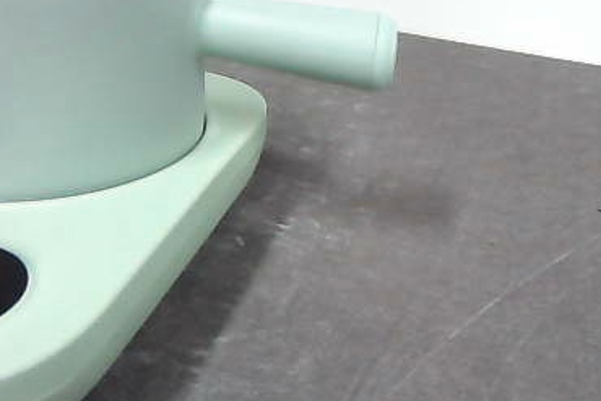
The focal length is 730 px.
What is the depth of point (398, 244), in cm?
39.2
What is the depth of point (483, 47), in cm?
70.3
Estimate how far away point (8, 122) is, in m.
0.261
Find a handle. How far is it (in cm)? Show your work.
Location: (328, 44)
Opposite edges: (202, 28), (395, 53)
Span in pixels = √((395 − 202)² + (53 − 28)²) = 195 px
Actual span ≈ 8.0 cm
Depth = focal length × actual span ÷ span in pixels = 730 × 8.0 ÷ 195 = 29.9 cm
